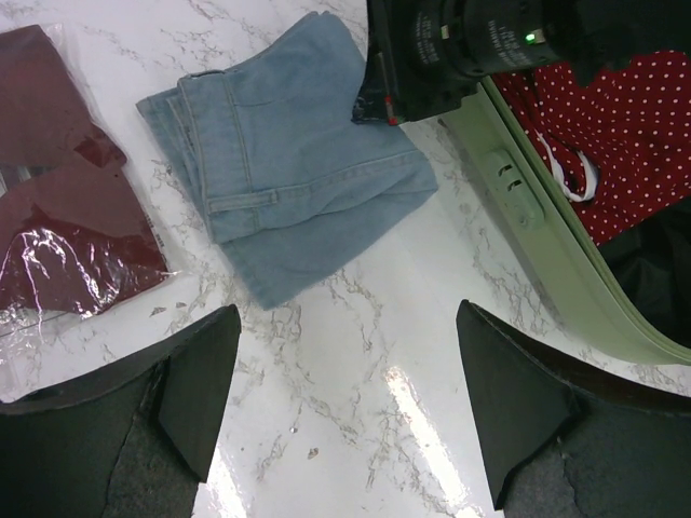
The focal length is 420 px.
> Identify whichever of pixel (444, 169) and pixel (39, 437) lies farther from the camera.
Pixel (444, 169)
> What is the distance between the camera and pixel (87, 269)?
352mm
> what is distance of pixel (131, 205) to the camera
385mm
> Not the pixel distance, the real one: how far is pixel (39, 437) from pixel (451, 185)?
444mm
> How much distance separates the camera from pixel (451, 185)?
459mm
